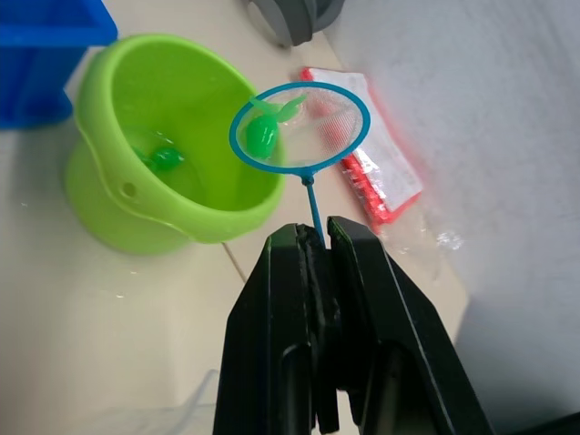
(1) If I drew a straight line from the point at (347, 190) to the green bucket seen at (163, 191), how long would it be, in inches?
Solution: Roughly 12.6 inches.
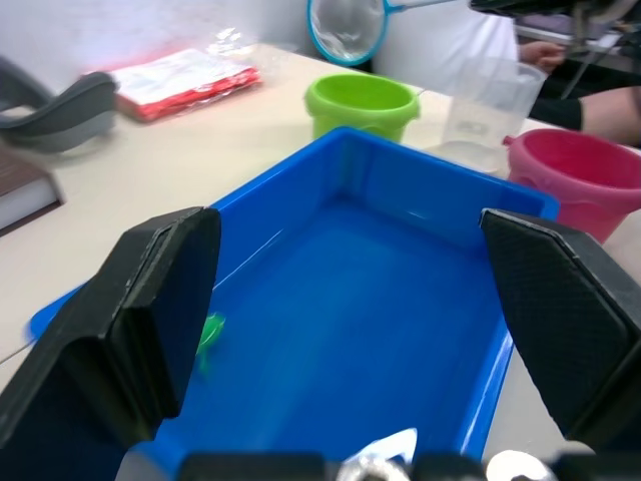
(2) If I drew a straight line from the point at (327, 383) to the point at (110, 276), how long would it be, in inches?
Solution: Roughly 7.1 inches.
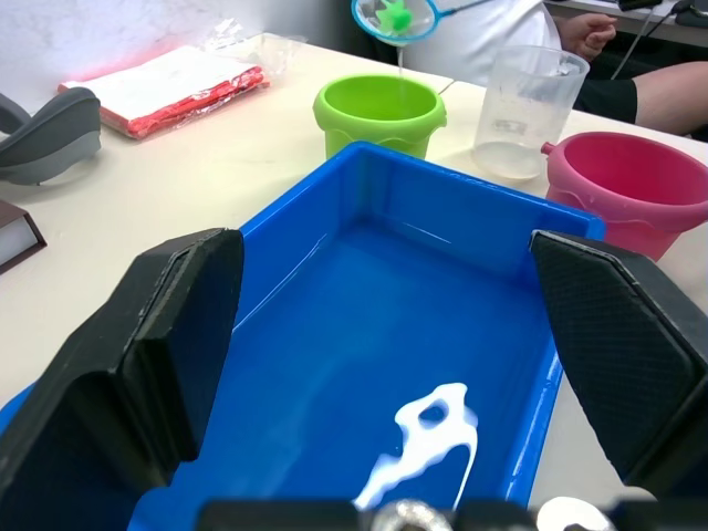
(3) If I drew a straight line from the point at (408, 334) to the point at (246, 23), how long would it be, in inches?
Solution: Roughly 26.1 inches.
